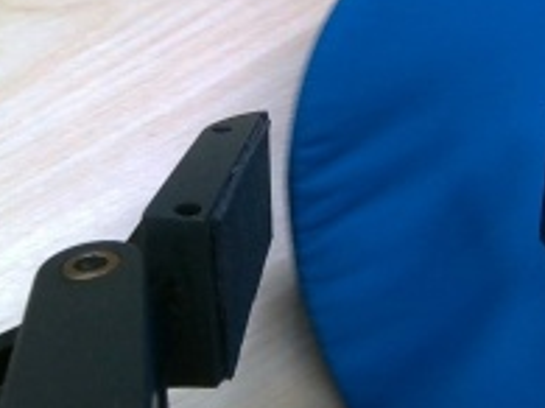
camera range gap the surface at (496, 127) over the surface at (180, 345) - 0.04m
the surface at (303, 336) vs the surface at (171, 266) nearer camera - the surface at (171, 266)
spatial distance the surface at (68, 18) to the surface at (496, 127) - 0.10m
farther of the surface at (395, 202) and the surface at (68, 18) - the surface at (68, 18)
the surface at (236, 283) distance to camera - 0.09m
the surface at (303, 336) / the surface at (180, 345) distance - 0.04m
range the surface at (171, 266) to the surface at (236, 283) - 0.01m
